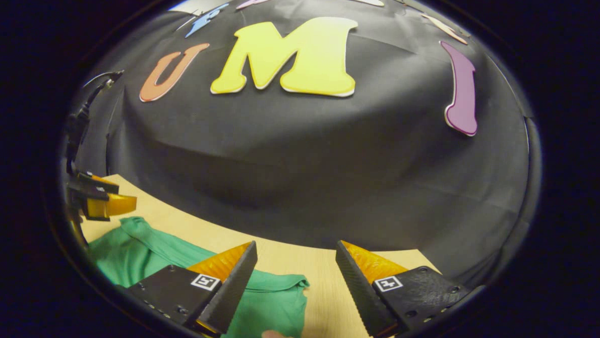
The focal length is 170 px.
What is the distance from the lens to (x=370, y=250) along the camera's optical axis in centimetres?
33.0

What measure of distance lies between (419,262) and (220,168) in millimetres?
564

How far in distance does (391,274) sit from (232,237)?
1.113 ft

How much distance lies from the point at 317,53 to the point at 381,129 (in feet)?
0.729

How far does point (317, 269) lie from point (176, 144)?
47.3 cm

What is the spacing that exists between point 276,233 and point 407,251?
1.211ft

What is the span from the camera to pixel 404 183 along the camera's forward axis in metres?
0.282

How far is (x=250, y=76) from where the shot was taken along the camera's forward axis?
289 mm

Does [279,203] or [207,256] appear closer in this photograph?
[207,256]

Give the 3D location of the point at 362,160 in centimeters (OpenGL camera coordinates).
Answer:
(11.7, 1.9, -28.5)

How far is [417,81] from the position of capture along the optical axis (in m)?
0.212

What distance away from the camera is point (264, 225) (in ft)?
1.161

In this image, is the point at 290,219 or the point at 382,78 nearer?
the point at 382,78

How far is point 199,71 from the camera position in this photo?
12.12 inches

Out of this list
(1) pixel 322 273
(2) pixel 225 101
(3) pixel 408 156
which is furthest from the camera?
(2) pixel 225 101

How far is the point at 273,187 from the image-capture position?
1.069 feet

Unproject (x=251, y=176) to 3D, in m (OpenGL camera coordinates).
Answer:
(-0.101, -0.017, -0.325)

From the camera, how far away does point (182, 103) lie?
31.9 centimetres

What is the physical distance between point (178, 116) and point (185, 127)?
5.4cm

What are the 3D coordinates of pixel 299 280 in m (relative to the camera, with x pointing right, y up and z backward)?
(-0.001, -0.206, -0.205)

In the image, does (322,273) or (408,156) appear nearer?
(322,273)

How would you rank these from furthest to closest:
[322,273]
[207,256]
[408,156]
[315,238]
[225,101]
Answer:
[315,238] > [225,101] > [408,156] > [322,273] > [207,256]

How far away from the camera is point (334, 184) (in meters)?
0.307
